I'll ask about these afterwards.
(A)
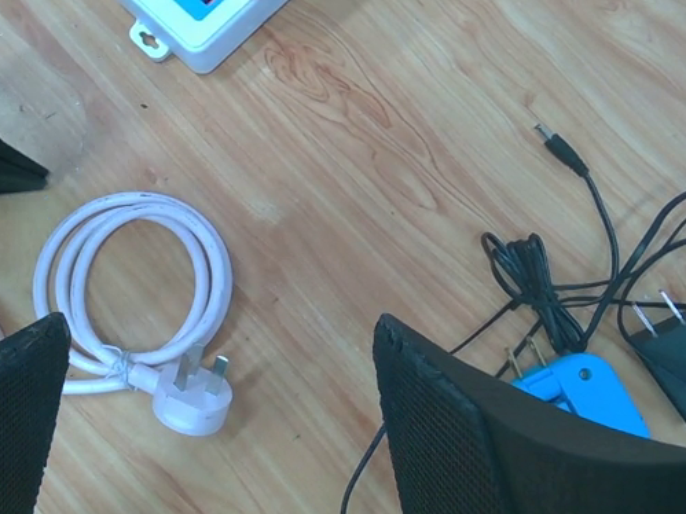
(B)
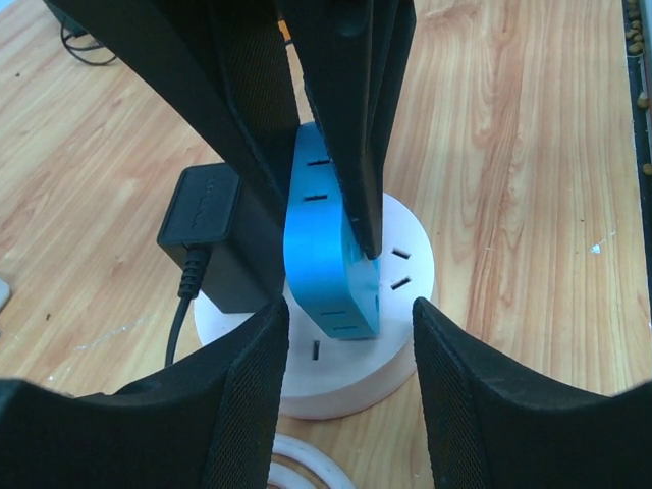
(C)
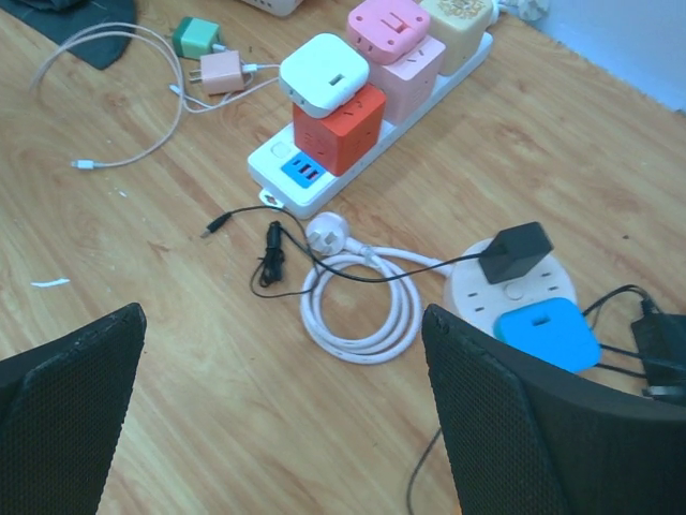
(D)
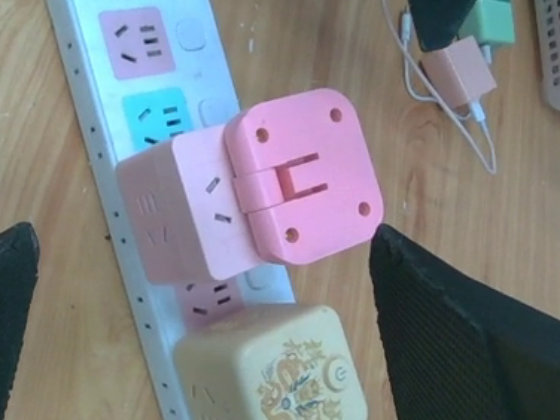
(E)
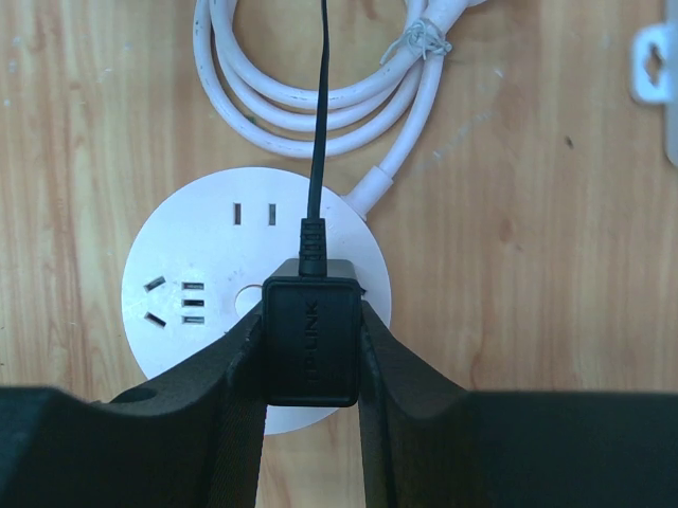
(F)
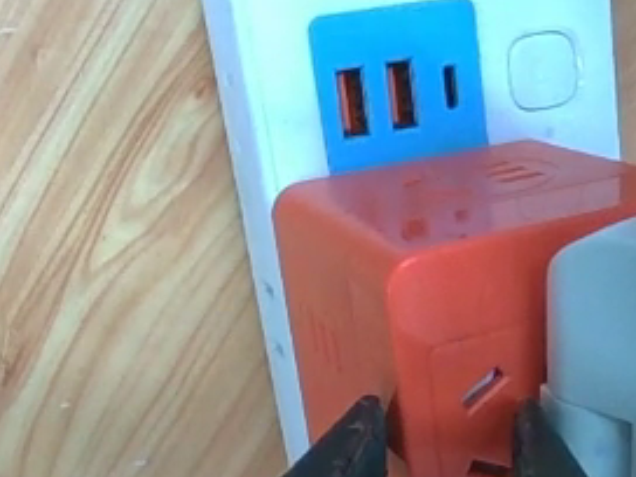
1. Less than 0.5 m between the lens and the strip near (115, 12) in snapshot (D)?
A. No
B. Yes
B.
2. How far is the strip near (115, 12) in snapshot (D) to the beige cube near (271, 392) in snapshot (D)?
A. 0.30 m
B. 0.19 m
B.
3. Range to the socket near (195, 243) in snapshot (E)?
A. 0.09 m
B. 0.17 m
B.
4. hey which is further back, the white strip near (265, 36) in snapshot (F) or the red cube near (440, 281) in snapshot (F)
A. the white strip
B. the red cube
A.
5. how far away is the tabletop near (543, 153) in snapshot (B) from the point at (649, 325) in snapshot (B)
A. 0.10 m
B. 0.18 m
A.
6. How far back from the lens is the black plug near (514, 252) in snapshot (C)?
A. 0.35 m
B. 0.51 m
A.
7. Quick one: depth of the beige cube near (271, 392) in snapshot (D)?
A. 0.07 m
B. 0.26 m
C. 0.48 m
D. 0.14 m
B.
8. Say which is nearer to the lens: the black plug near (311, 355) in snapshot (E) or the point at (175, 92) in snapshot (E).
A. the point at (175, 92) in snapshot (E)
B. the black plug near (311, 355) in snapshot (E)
B.
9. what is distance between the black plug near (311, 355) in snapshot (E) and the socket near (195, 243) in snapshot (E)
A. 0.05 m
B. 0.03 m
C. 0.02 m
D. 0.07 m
D.
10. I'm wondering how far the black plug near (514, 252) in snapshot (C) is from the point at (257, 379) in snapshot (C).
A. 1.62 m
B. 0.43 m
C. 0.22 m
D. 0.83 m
C.
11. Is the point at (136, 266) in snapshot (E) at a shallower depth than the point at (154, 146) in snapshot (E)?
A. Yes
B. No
A.
